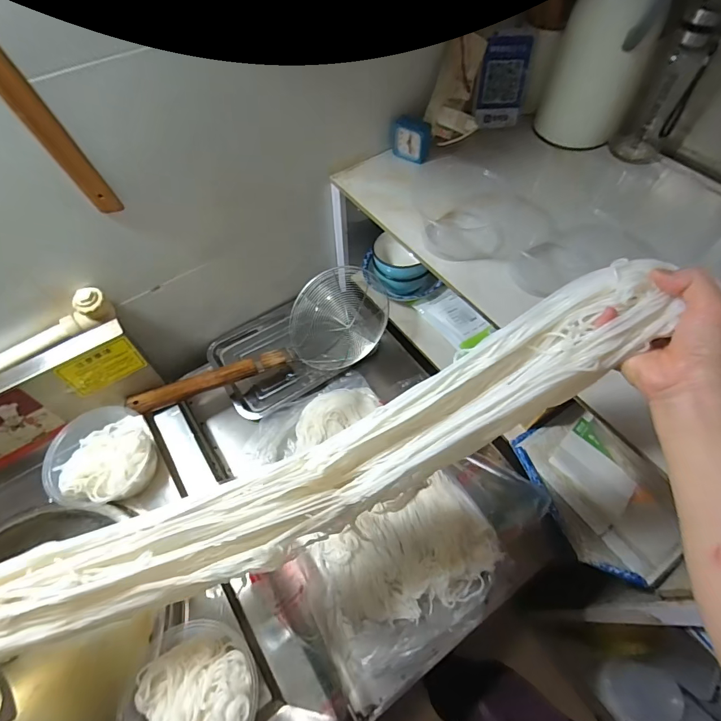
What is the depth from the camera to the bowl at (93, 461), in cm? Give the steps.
Edges: (42, 463), (158, 463)
True size across the view ≈ 17.0 cm
Size in pixels = 158 - 42 = 116 px
Focal length ≈ 410 px
Depth = focal length × true size / size in pixels = 410 × 17.0 / 116 = 60.1 cm
